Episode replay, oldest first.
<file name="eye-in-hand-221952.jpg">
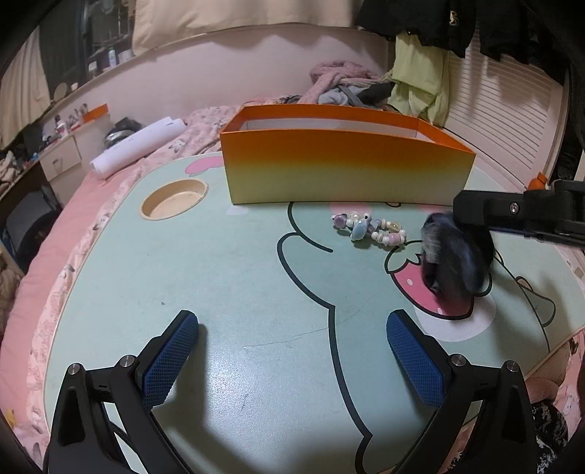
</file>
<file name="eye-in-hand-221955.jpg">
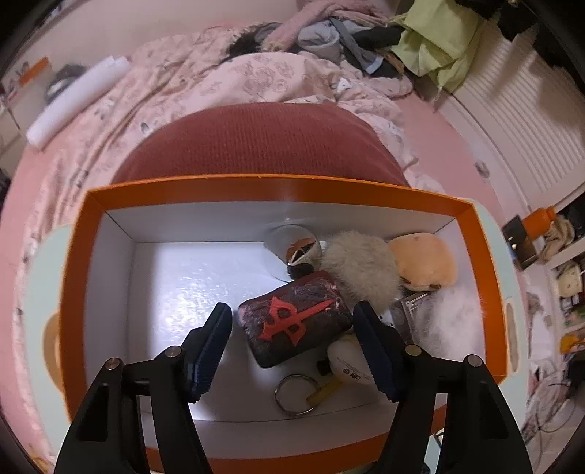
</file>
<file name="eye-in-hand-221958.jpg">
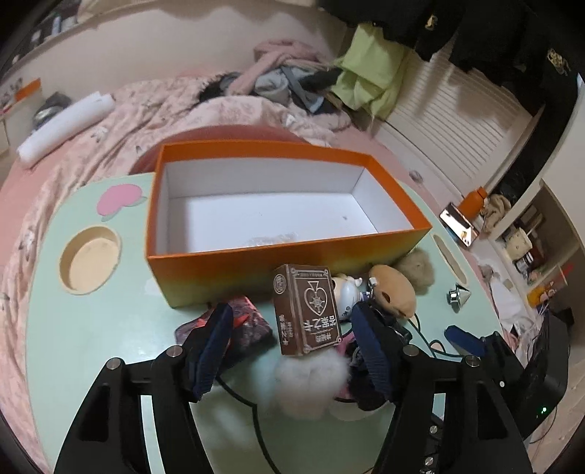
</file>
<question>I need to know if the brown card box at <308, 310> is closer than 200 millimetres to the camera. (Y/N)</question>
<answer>Y</answer>
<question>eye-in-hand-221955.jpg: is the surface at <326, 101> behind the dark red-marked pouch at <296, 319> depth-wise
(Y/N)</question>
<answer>Y</answer>
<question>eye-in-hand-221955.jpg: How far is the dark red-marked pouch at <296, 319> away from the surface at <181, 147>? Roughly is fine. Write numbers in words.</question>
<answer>one hundred sixty-five millimetres</answer>
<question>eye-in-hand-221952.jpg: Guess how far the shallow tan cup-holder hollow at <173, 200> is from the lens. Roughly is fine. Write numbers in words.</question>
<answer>two hundred twenty-three millimetres</answer>
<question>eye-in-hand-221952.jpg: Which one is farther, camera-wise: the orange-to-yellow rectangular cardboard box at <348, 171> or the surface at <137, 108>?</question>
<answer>the surface at <137, 108></answer>
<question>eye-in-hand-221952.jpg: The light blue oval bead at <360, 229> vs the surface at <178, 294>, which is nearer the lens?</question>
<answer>the surface at <178, 294></answer>
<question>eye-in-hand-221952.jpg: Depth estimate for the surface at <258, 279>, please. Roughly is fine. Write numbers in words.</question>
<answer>one hundred thirty-six millimetres</answer>
